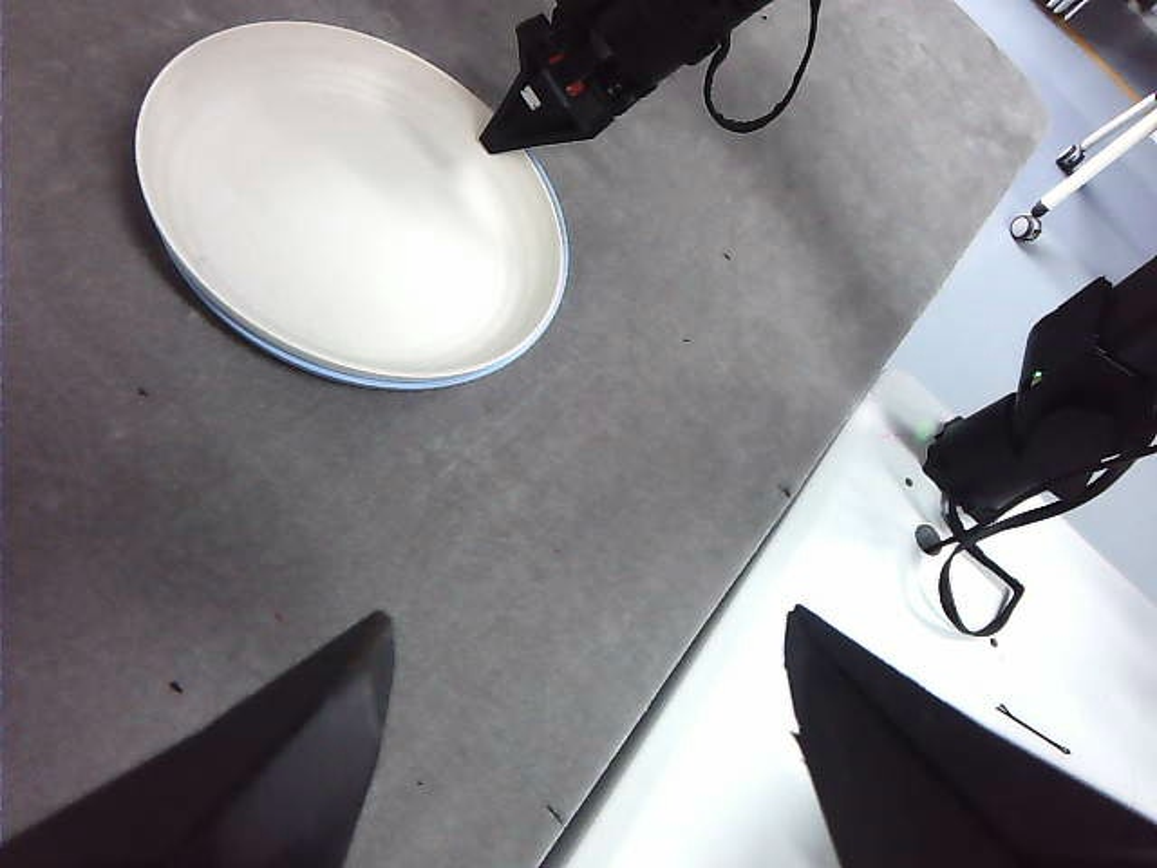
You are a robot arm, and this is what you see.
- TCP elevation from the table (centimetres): 24.2
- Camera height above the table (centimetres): 35.3
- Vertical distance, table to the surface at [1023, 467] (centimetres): 6.2
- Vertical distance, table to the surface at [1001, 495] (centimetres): 3.8
